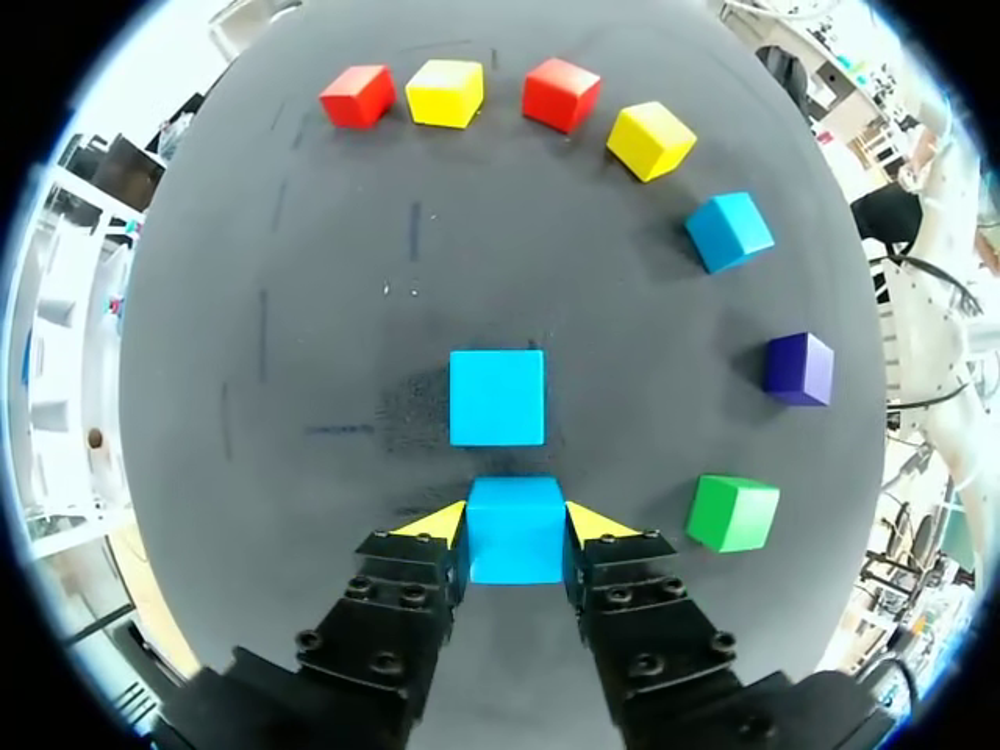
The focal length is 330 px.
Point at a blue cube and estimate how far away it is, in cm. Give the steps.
Location: (497, 386)
Opposite edges: (497, 352), (497, 446)
Size in pixels = 446 - 352 = 94 px
True size ~ 3.0 cm
Distance from the camera = focal length * true size / size in pixels = 330 * 3.0 / 94 = 10.5 cm
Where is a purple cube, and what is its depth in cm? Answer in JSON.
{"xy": [797, 350], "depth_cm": 11.7}
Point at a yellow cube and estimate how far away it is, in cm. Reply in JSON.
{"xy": [647, 139], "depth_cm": 11.4}
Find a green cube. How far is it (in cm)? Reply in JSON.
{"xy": [735, 508], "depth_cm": 10.6}
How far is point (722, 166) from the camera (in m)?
0.145
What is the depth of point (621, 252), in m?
0.138
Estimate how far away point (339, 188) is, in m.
0.133
